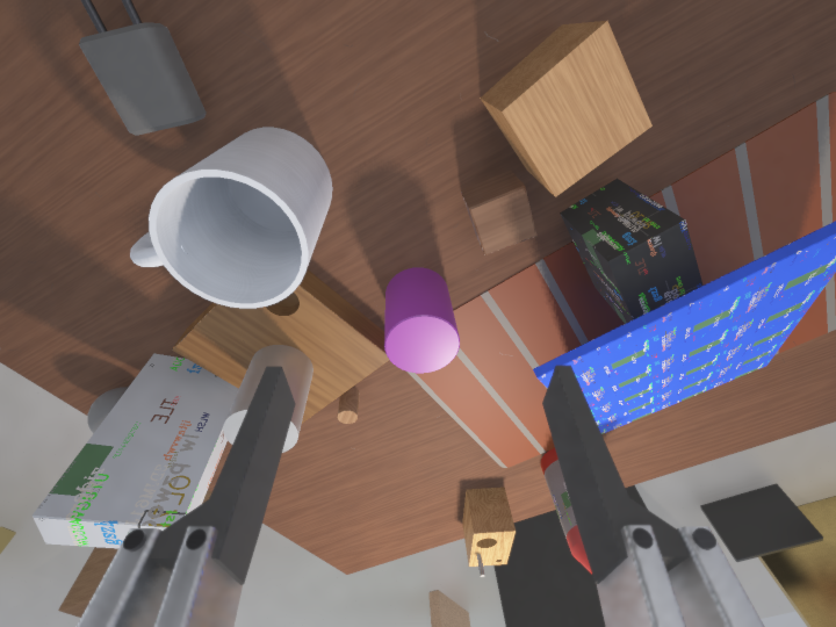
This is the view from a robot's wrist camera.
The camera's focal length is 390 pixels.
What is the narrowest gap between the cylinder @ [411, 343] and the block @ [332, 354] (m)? 0.020
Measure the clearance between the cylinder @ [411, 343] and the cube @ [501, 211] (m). 0.042
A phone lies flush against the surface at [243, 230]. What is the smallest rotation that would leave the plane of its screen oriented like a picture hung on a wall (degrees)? 0
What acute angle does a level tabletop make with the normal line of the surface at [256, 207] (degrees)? 90
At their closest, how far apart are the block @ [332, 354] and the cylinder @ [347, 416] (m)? 0.012
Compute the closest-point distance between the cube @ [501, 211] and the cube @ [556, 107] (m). 0.009
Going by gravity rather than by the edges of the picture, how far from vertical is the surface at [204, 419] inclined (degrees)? 0
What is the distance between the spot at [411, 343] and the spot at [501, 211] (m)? 0.102
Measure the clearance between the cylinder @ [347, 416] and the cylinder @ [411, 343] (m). 0.093
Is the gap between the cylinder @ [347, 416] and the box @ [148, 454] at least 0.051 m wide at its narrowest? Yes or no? Yes
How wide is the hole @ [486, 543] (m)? 0.024
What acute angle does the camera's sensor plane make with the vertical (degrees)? 55
